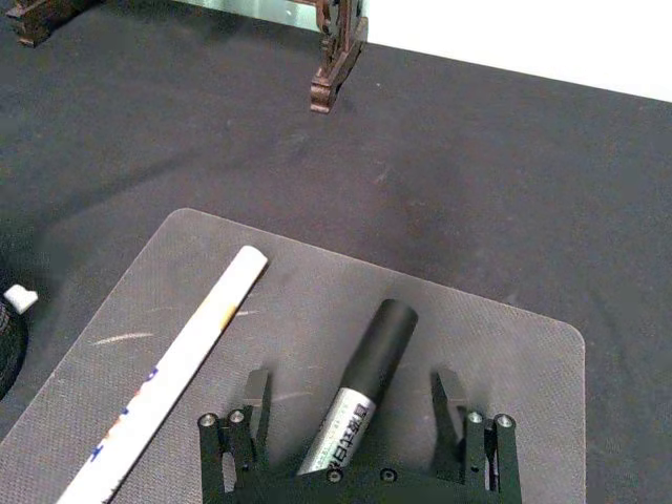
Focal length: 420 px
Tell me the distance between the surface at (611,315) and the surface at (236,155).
Roughly 22.9 centimeters.
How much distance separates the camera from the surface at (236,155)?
26.5 centimeters or so.
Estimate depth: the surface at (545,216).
Close to 23.8 centimeters.
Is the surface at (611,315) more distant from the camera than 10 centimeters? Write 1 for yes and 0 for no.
1
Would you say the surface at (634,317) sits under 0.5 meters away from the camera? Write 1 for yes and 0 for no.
1
